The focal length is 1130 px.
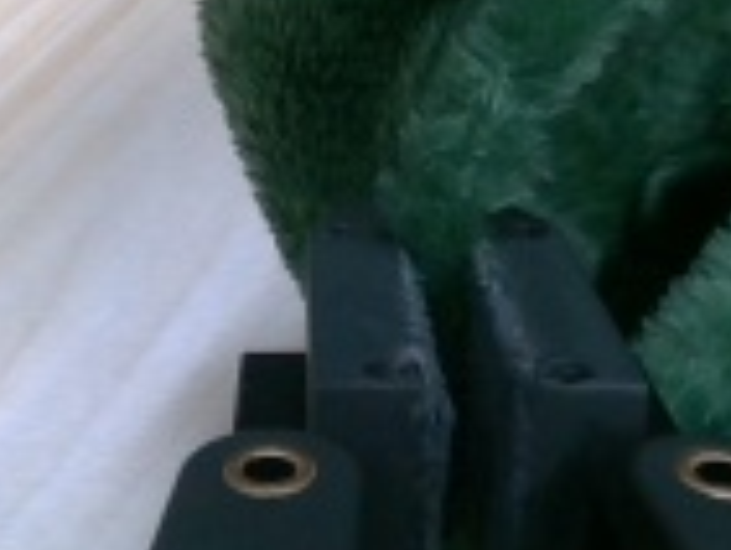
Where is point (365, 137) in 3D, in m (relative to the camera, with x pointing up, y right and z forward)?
(0.013, 0.000, 0.107)

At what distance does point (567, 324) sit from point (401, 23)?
0.103 feet

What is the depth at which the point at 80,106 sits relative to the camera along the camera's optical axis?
210 mm

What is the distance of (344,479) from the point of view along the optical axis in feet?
0.235

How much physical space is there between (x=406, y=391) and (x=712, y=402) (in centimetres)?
2.6

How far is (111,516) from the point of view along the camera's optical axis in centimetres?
17.3

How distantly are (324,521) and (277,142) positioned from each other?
53 mm

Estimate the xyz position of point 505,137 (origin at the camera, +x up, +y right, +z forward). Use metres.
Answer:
(0.012, 0.012, 0.095)

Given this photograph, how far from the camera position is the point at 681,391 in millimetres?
90

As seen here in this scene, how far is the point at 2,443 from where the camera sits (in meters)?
0.176

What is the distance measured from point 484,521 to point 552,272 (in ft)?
0.067

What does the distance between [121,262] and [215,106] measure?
3.8cm

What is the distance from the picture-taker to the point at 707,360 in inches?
3.54

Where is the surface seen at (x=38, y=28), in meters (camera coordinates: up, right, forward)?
(0.049, -0.065, 0.218)

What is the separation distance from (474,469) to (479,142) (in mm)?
27

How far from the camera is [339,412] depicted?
0.260 ft

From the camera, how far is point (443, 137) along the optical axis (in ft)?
0.311

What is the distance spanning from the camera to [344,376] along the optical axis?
0.262 feet
